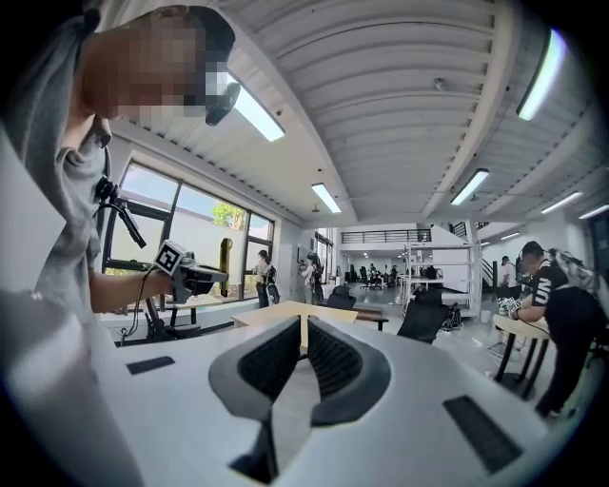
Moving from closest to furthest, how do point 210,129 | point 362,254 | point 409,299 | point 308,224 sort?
point 210,129 → point 409,299 → point 308,224 → point 362,254

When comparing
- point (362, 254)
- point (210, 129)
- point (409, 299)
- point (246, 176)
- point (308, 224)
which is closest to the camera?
point (210, 129)

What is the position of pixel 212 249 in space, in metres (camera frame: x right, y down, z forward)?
(-1.799, 0.098, 2.644)

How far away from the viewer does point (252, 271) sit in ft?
11.533

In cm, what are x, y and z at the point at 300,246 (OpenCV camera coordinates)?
(-4.9, 6.0, 417.1)

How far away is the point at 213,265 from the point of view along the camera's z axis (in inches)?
104.39

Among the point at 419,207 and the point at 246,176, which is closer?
the point at 246,176

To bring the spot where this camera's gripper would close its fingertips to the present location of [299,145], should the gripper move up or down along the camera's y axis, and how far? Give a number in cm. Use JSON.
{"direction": "up", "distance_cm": 142.8}

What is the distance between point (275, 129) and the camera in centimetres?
114.5

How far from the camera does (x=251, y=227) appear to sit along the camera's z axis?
359.5 cm

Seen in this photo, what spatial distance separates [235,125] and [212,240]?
6.940 ft

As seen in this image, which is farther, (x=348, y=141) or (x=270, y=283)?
(x=270, y=283)

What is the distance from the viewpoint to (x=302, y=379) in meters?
1.097

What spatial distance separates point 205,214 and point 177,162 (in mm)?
1093

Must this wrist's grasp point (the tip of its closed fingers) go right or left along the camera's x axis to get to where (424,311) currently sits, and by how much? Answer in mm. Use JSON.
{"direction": "right", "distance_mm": 1361}

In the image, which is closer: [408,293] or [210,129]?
[210,129]

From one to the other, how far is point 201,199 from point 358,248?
16.950 feet

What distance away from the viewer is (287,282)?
12.141 ft

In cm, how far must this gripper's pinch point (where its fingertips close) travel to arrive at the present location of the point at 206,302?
207.9

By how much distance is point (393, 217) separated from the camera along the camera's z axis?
3767 mm

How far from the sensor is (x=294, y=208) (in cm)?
411.0

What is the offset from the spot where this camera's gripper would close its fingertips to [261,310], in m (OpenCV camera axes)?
(-0.449, 0.686, 1.400)

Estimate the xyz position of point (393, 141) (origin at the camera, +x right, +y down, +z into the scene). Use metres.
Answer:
(1.191, -1.350, 1.453)

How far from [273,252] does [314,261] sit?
1.217m

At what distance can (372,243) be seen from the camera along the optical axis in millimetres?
5156

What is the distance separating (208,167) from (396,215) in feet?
15.385

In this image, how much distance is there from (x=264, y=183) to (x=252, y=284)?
245.6 centimetres
